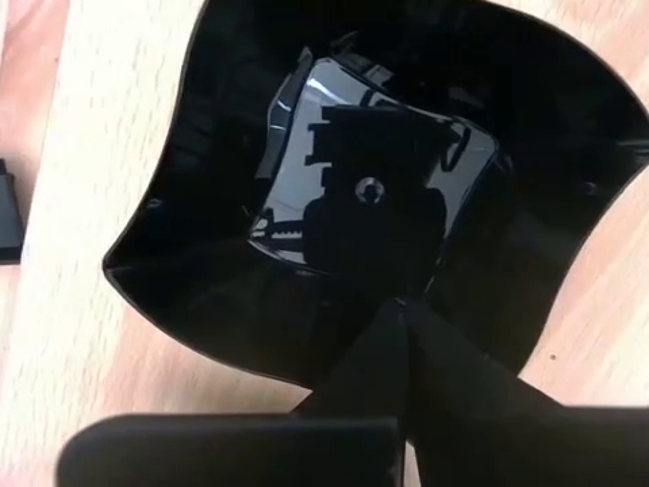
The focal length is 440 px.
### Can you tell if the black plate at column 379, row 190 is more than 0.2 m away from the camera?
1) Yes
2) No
2

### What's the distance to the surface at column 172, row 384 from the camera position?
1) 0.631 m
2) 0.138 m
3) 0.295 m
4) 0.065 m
2

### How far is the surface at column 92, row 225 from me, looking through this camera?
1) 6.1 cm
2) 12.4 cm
2

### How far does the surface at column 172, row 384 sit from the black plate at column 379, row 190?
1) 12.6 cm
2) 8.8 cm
2

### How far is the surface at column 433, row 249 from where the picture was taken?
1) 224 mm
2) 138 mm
2

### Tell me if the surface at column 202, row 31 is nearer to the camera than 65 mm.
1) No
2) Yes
1

